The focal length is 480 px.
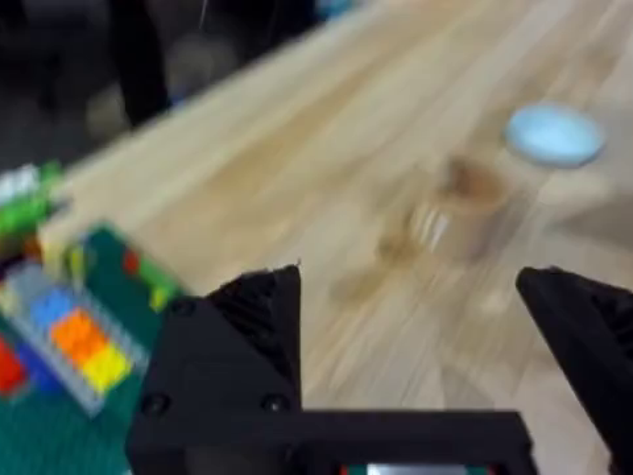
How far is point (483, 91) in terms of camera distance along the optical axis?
513 millimetres

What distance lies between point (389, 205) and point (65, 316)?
248mm

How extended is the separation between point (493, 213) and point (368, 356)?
11.8cm

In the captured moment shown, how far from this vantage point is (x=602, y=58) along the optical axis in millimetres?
579

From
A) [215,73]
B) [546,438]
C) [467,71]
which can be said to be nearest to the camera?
[546,438]

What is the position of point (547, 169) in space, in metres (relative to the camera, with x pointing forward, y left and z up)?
(0.424, -0.201, 0.059)

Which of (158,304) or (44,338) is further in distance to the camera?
(158,304)

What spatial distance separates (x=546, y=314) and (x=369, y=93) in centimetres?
36.4

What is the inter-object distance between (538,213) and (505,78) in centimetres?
21.5

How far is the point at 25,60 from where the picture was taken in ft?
6.92

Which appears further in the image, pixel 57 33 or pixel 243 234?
pixel 57 33

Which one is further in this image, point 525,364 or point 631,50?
point 631,50

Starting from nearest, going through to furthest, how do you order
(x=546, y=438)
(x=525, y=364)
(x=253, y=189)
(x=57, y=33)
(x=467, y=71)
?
(x=546, y=438) < (x=525, y=364) < (x=253, y=189) < (x=467, y=71) < (x=57, y=33)

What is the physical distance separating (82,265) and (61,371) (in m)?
0.13

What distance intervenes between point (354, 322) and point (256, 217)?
11.4 cm

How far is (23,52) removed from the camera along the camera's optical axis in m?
2.10

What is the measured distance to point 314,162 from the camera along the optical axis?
41.3cm

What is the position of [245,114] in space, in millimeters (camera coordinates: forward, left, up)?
(459, 68, 118)

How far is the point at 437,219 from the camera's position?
32.2 centimetres

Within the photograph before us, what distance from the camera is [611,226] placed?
0.38m

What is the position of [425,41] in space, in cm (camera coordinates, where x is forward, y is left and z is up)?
(59.0, -13.2, 23.7)

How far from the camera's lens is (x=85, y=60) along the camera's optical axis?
7.122ft

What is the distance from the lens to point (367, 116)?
467 mm
